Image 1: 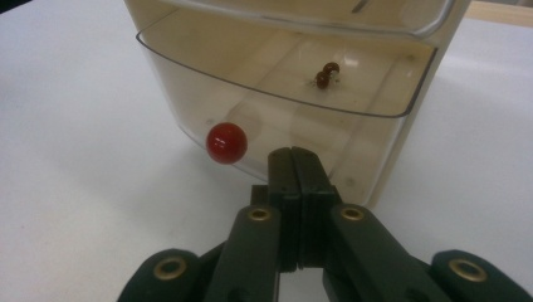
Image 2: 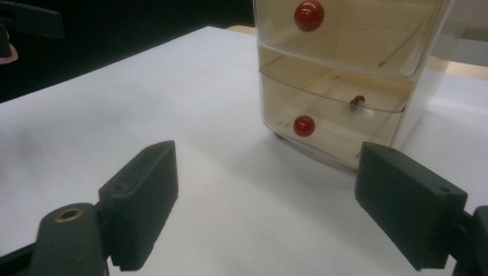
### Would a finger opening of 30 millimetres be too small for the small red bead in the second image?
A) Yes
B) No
B)

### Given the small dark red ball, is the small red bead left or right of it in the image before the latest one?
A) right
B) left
B)

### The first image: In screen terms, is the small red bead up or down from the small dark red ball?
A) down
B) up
A)

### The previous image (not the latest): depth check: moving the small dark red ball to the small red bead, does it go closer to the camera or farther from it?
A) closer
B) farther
A)

